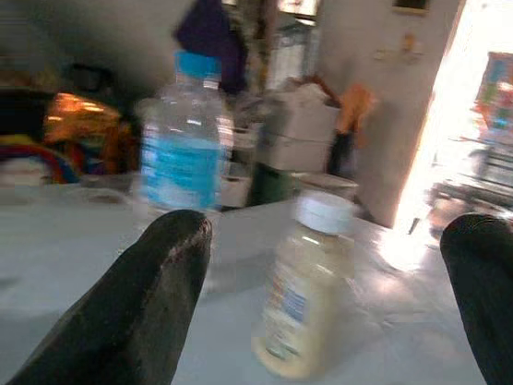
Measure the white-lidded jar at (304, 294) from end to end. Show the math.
Real span ≈ 13.3 cm
Edges: (281, 375), (334, 195)
Span in the image = √((334 − 281)² + (375 − 195)²) = 188 px
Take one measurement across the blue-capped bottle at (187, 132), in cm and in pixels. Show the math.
Real span ≈ 6.3 cm
Edges: (144, 130), (230, 134)
Span in the image = √((230 − 144)² + (134 − 130)²) = 86 px
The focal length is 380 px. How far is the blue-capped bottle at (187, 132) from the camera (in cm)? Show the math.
Distance = focal length × real span ÷ span in the image = 380 × 6.3 ÷ 86 = 27.8 cm
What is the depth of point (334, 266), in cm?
24.3
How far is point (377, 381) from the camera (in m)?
0.302
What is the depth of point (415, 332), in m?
0.392
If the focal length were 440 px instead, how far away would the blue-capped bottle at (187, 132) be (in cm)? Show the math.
Distance = focal length × real span ÷ span in the image = 440 × 6.3 ÷ 86 = 32.2 cm
